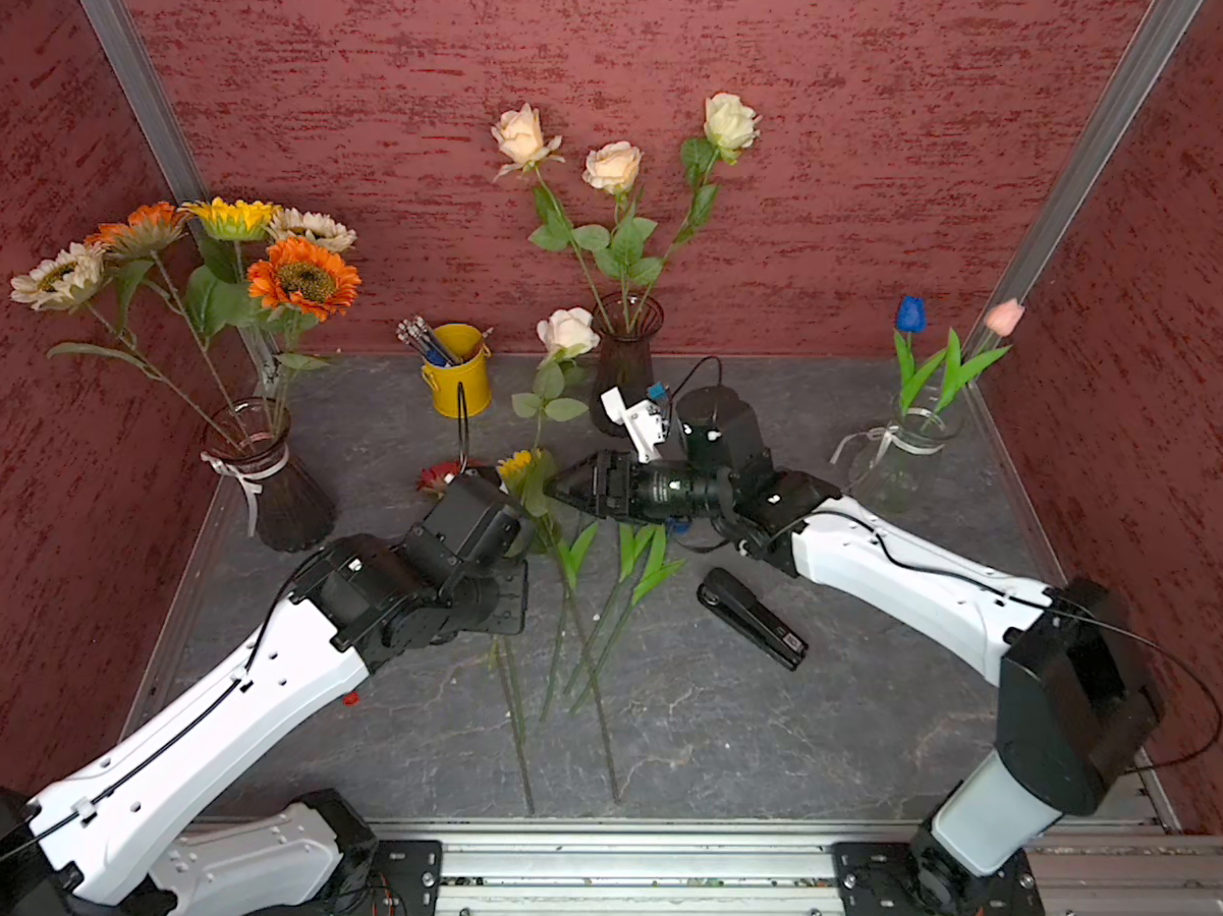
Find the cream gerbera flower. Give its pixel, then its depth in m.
(289, 222), 0.798 m
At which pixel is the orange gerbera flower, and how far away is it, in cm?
(151, 228), 74.6 cm
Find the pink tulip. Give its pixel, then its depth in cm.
(961, 367), 92.0 cm
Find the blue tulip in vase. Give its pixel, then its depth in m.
(910, 310), 0.883 m
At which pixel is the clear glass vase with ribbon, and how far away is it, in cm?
(899, 446), 95.4 cm
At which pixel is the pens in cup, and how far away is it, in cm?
(414, 331), 102.4 cm
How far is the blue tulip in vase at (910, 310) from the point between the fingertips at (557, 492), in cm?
47.8
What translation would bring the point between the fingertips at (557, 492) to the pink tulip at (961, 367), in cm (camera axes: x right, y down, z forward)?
49.9, -14.3, 13.7
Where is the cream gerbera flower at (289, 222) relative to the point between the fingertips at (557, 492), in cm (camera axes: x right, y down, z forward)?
-29.1, -29.1, 1.6
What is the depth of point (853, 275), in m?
1.143
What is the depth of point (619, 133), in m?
0.955
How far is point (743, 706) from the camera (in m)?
0.877
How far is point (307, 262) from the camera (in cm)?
73.8
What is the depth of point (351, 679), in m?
0.480
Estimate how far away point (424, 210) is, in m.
1.050
